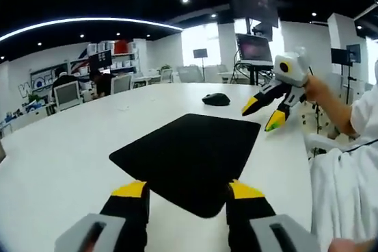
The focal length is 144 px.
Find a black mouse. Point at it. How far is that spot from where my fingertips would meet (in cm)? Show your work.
Where the fingertips would meet: at (184, 171), depth ≈ 12.4 cm
Black mouse: at (216, 99), depth ≈ 47.6 cm
Ahead = object depth - fingertip depth = 47.6 - 12.4 = 35.2 cm
Right of the fingertips ≈ 9.9 cm
Down from the fingertips ≈ -10.4 cm
Straight-line distance = √(ahead² + right² + down²) = √(35.2² + 9.9² + (-10.4)²) = 38.0 cm
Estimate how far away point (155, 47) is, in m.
6.078
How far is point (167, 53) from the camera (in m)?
5.908
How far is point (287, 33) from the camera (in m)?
3.212
